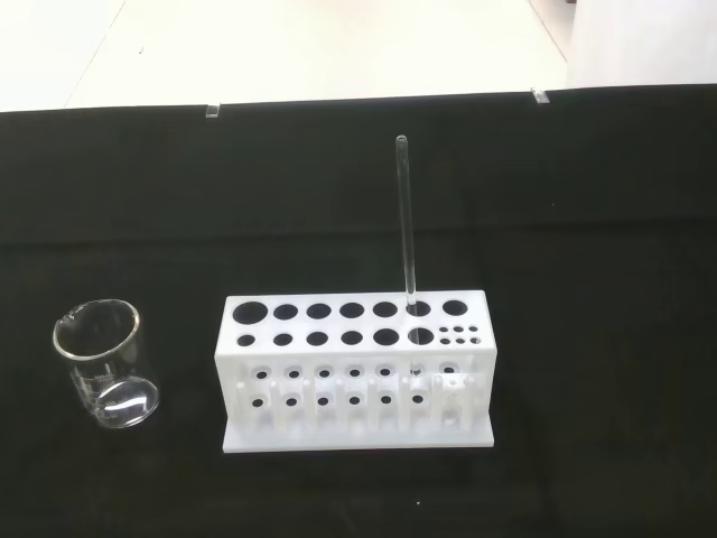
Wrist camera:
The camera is fifty centimetres above the work surface.
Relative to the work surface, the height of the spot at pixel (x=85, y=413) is zero centimetres.
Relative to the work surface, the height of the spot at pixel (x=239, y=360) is eight centimetres.
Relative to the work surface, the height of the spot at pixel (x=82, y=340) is seven centimetres.
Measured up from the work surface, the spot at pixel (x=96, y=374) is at seven centimetres.
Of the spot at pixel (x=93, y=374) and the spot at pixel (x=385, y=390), the spot at pixel (x=93, y=374) is higher.
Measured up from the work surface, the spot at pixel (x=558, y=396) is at zero centimetres.
